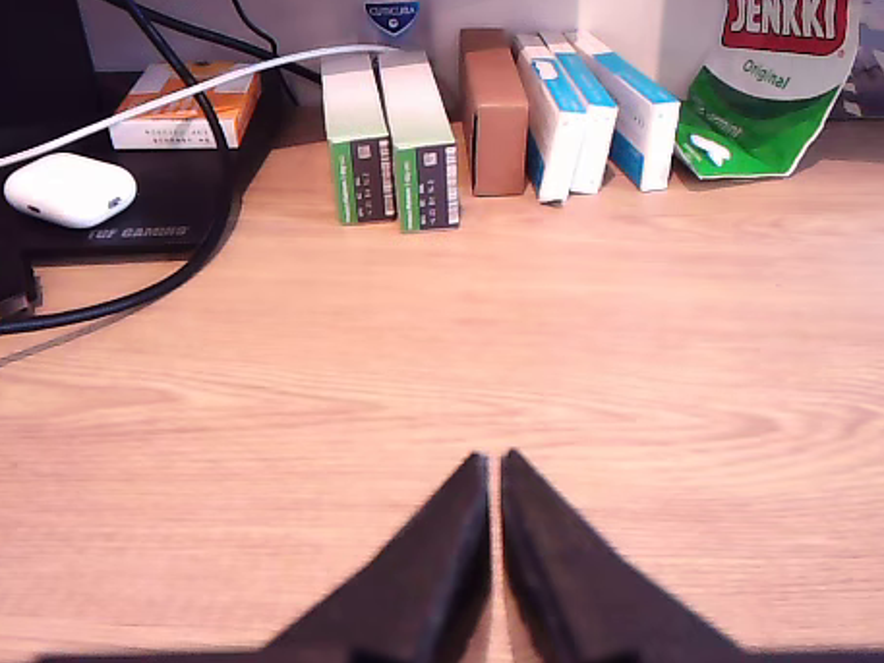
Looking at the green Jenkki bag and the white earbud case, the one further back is the green Jenkki bag.
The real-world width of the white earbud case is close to 5.9 cm.
